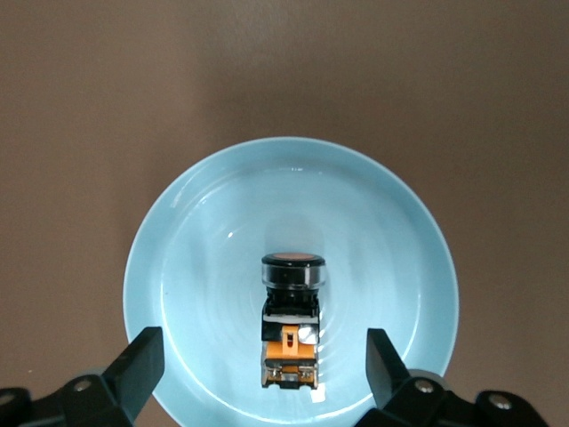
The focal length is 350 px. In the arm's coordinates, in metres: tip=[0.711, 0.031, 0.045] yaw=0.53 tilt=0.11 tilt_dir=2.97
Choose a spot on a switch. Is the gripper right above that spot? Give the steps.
Switch: pixel (290, 319)
Going straight down, the gripper lands at: (269, 338)
Offset right in the picture ≈ 0.011 m
Offset up in the picture ≈ 0.010 m
Picture right, in the arm's axes = (cos(yaw), sin(yaw)) = (cos(0.53), sin(0.53)) = (0.863, 0.506)
Picture up, in the arm's axes = (-sin(yaw), cos(yaw)) = (-0.506, 0.863)
Move = offset right · picture right + offset up · picture up = 0.011 · (0.863, 0.506) + 0.010 · (-0.506, 0.863) = (0.004, 0.014) m
Goal = tip + move = (0.711, 0.031) + (0.004, 0.014) = (0.715, 0.045) m
Length of the move = √(0.004² + 0.014²) = 0.015 m
Lined up (within 0.02 m)? 0.015 < 0.02, so yes
